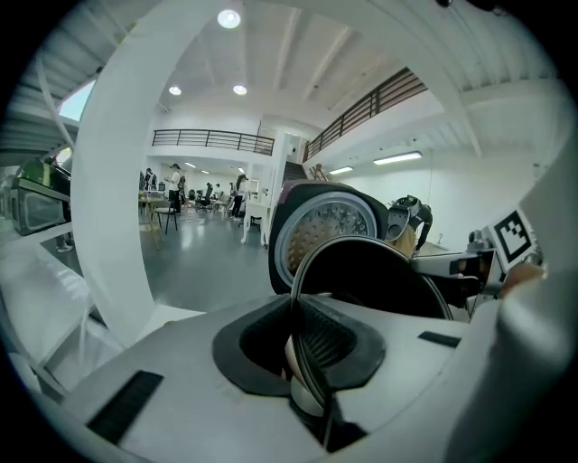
Let me know the depth of the spot at pixel (168, 229).
A: 0.60 metres
B: 2.39 metres
C: 0.95 metres
D: 1.51 metres
B
How far is the spot at pixel (413, 270) from where the picture was taken?
A: 0.16 metres
B: 0.10 metres
C: 0.07 metres
D: 0.26 metres
A
At what distance from the camera does the spot at pixel (383, 185) appear?
A: 6.60 metres
B: 1.48 metres
C: 3.12 metres
D: 0.70 metres
C
Compared with the spot at pixel (381, 118), is the spot at pixel (361, 176) farther from the camera?
A: Yes
B: No
A
What depth does the camera see the spot at pixel (356, 220) at?
A: 0.26 metres
B: 0.52 metres
A
Straight-line distance, the spot at pixel (381, 118) to the spot at pixel (321, 319)?
A: 3.10 metres
B: 0.74 metres
C: 6.35 metres
D: 1.51 metres
A
From this vantage point, how far off is the spot at pixel (321, 319)?
A: 0.16 metres
B: 0.08 metres
B
